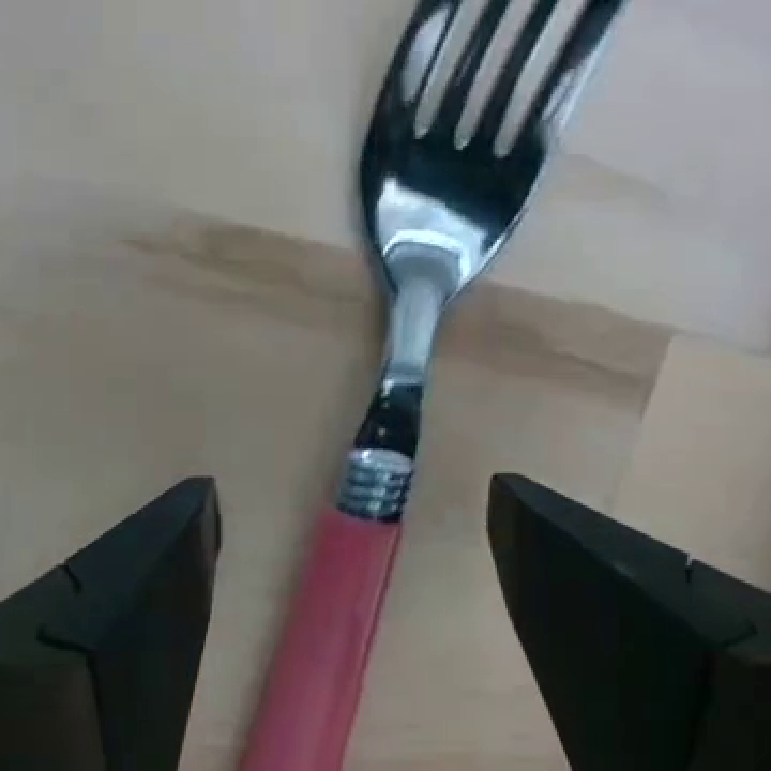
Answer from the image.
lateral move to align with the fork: right by 1cm
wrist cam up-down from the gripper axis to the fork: up by 5cm
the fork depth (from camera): 10cm
